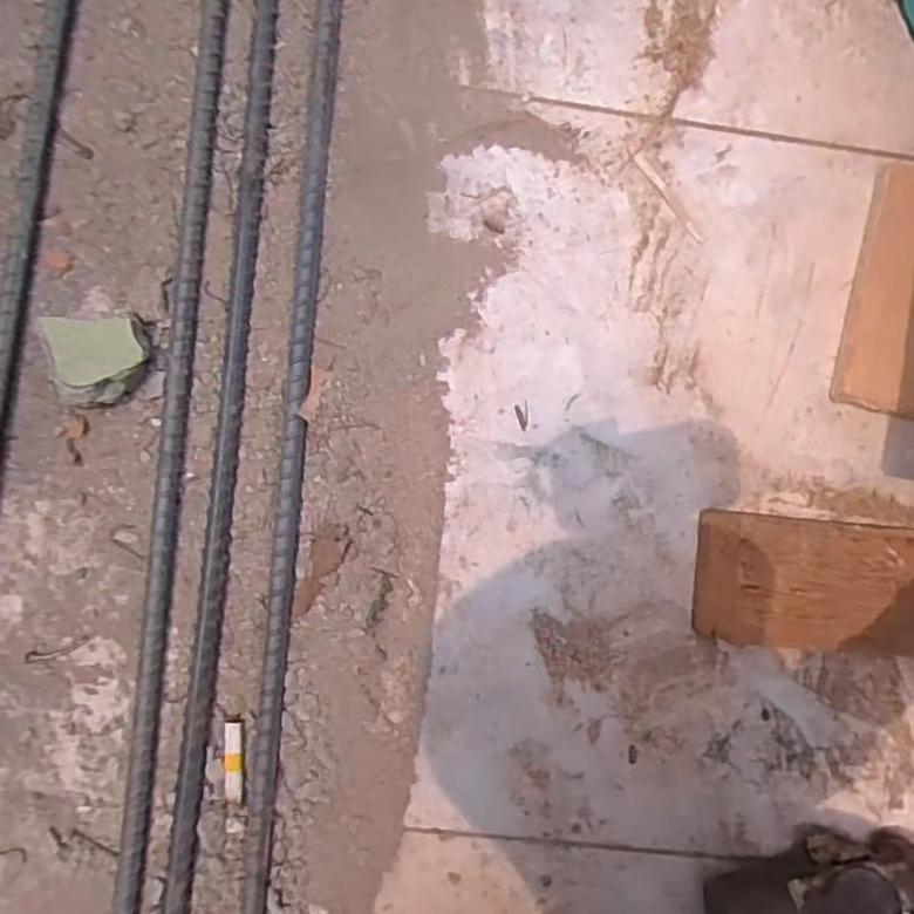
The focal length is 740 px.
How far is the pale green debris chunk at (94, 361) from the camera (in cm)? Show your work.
Edge pixels: (45, 347), (151, 347)
Real size ≈ 5.2 cm
Apparent size = 151 − 45 = 106 px
Distance from the camera = focal length × real size ÷ apparent size = 740 × 5.2 ÷ 106 = 36.3 cm
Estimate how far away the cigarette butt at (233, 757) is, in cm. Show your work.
Edge pixels: (233, 721), (233, 803)
Real size ≈ 4.2 cm
Apparent size = 803 − 721 = 82 px
Distance from the camera = focal length × real size ÷ apparent size = 740 × 4.2 ÷ 82 = 37.9 cm
